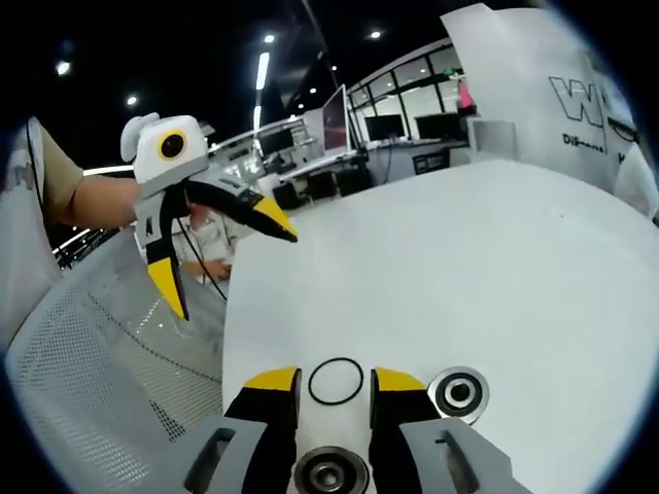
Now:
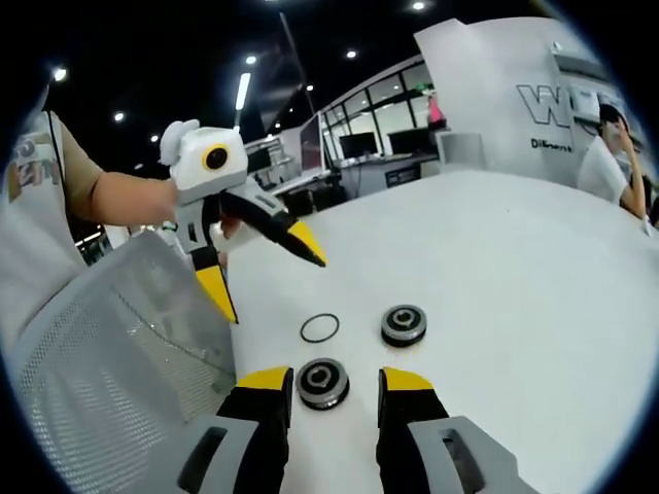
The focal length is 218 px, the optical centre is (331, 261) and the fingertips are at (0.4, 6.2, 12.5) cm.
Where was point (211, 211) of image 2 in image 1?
[177, 203]
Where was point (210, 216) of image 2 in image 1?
[177, 209]
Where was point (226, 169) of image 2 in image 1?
[183, 156]
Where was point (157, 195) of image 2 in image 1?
[126, 192]
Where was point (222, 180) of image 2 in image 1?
[181, 168]
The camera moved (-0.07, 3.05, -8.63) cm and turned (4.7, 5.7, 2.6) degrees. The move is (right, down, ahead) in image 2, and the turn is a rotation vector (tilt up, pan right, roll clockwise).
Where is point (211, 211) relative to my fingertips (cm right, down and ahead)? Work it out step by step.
In image 1: (177, 203)
Lens distortion: too large to triangulate
Depth by eye: about 20.8 cm
Right of the camera: about -13.1 cm
Down from the camera: about -5.5 cm
Offset = (right, down, depth) - fingertips = (-13.1, -5.5, 20.8) - (0.4, 6.2, 12.5) = (-13.5, -11.7, 8.3) cm
Between the fingers? no
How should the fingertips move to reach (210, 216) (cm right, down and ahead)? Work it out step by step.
In image 1: (177, 209)
Lens distortion: too large to triangulate
Depth by eye: about 21.1 cm
Right of the camera: about -13.4 cm
Down from the camera: about -5.0 cm
Offset = (right, down, depth) - fingertips = (-13.4, -5.0, 21.1) - (0.4, 6.2, 12.5) = (-13.8, -11.2, 8.6) cm
Between the fingers? no
